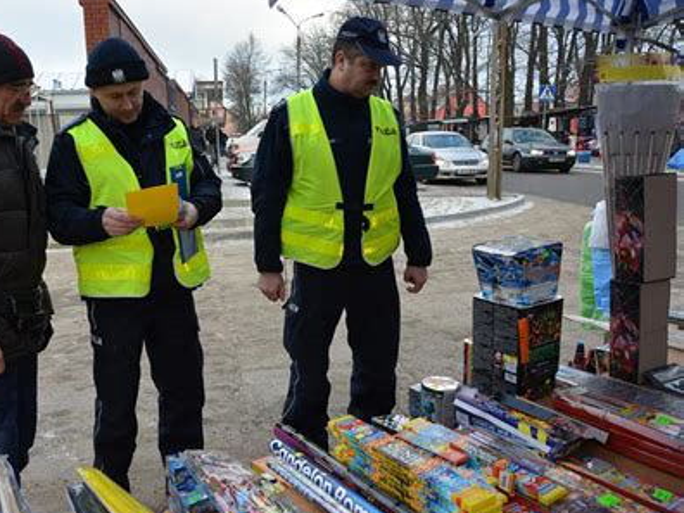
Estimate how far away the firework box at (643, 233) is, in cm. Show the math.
Edges: (643, 174), (643, 282)
Actual size ≈ 38.2 cm
Apparent size = 282 - 174 = 108 px
Focal length ≈ 650 px
Depth = focal length * actual size / apparent size = 650 * 38.2 / 108 = 229.9 cm
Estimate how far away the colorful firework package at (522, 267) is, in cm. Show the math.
Edges: (472, 258), (562, 258)
Actual size ≈ 31.7 cm
Apparent size = 562 - 472 = 90 px
Depth = focal length * actual size / apparent size = 650 * 31.7 / 90 = 228.9 cm
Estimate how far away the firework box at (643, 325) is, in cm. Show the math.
Edges: (640, 282), (637, 383)
Actual size ≈ 36.8 cm
Apparent size = sqrt((640 - 637)^2 + (383 - 282)^2) = 101 px
Depth = focal length * actual size / apparent size = 650 * 36.8 / 101 = 236.8 cm
